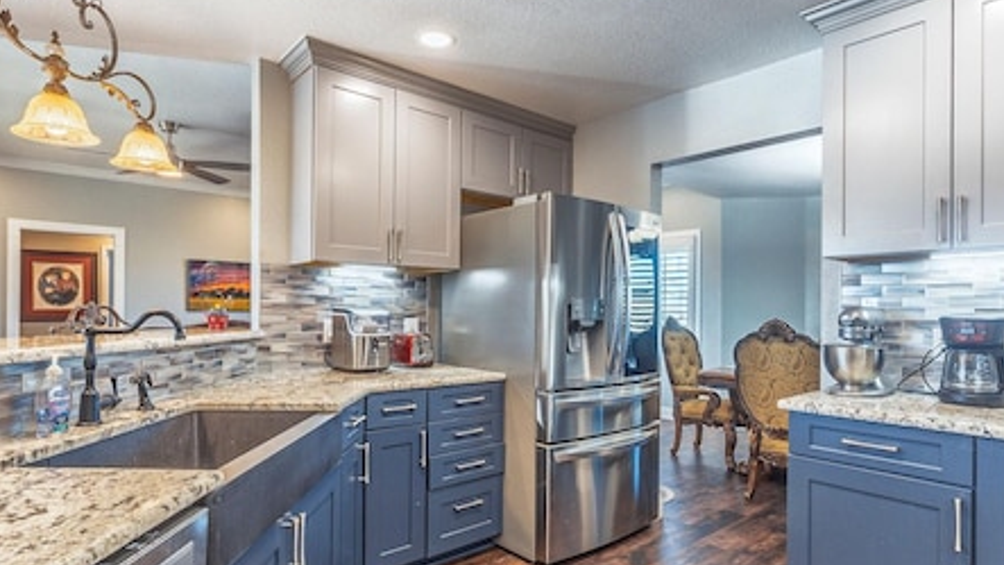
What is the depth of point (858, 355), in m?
2.197
